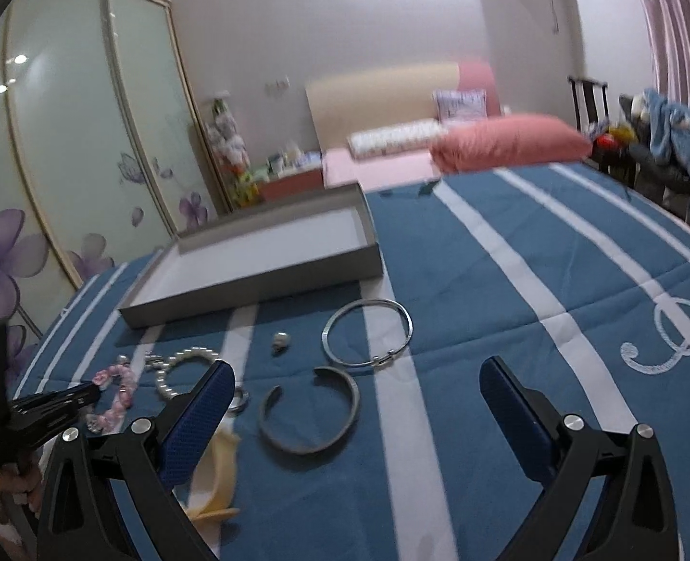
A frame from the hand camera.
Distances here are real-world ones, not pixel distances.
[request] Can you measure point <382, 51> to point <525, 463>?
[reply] distance from point <382, 51> to point <525, 463> is roughly 237.9 cm
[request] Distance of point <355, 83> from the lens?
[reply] The distance between the camera and point <355, 83> comes out to 179.2 cm.
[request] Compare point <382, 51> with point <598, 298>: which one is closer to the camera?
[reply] Of point <382, 51> and point <598, 298>, the one in front from the camera's view is point <598, 298>.
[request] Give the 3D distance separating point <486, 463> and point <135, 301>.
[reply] Measured point to point, point <486, 463> and point <135, 301> are 41.7 cm apart.
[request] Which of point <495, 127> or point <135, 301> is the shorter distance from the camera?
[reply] Comparing how far point <495, 127> and point <135, 301> are from the camera, the nearer is point <135, 301>.
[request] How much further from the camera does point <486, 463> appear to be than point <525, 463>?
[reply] The additional distance from the camera to point <486, 463>, beyond point <525, 463>, is 6.2 cm.
